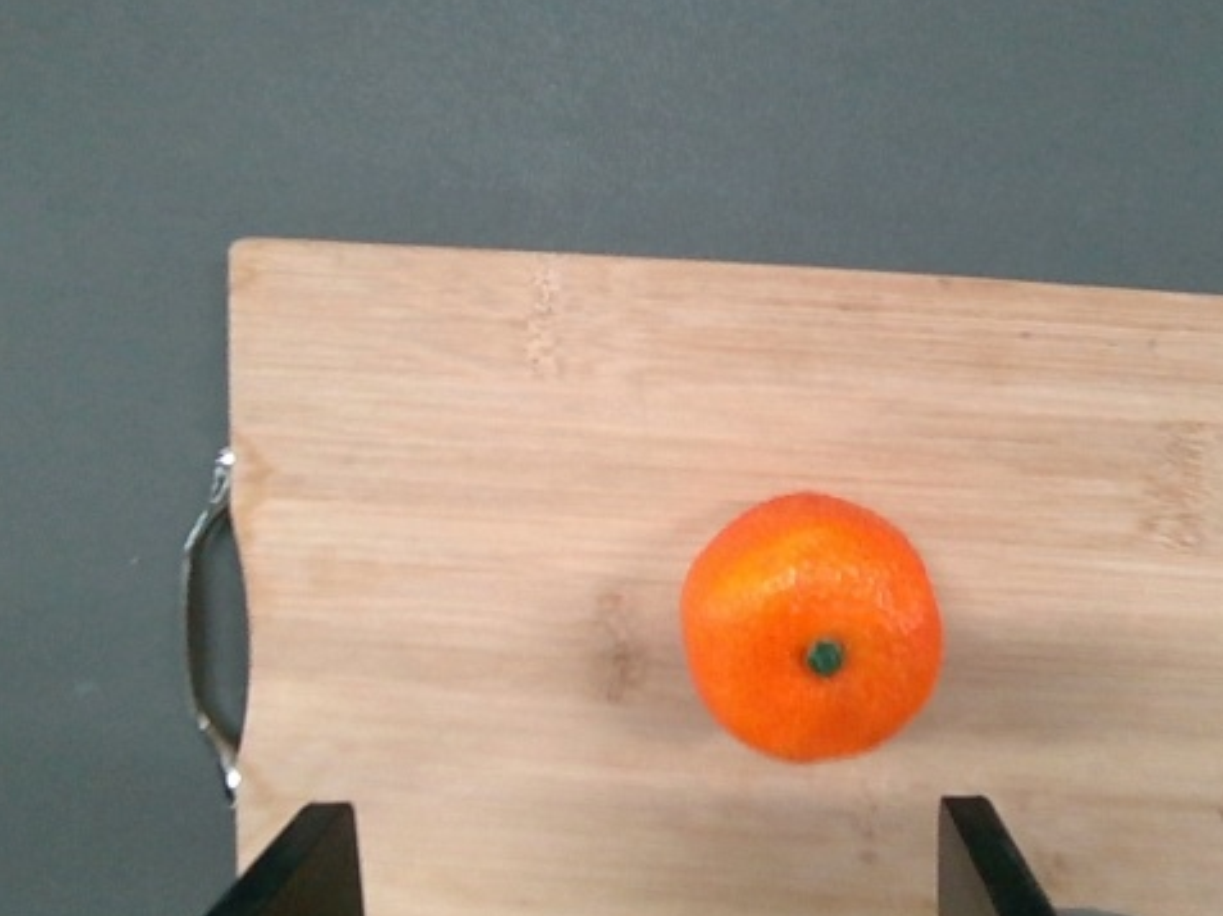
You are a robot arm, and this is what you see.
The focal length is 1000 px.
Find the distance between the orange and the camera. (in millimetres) ~235 millimeters.
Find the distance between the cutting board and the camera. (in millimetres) ~287 millimeters.
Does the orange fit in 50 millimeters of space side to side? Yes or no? No.
